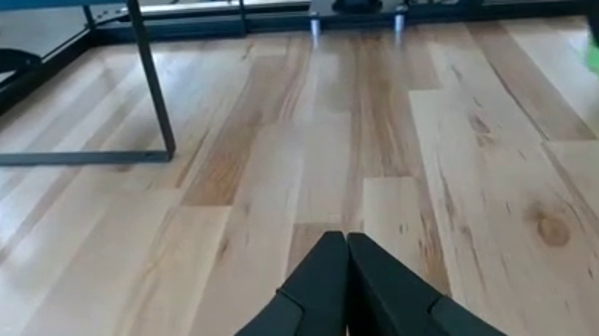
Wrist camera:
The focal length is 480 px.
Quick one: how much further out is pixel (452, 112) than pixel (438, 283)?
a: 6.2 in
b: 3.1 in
a
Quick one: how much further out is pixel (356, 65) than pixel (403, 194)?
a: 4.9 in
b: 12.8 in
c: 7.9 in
c
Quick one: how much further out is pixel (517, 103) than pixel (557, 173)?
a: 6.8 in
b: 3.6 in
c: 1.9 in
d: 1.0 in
b
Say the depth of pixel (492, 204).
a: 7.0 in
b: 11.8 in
b
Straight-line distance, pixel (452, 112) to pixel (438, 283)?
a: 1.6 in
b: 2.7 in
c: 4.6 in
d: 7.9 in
d
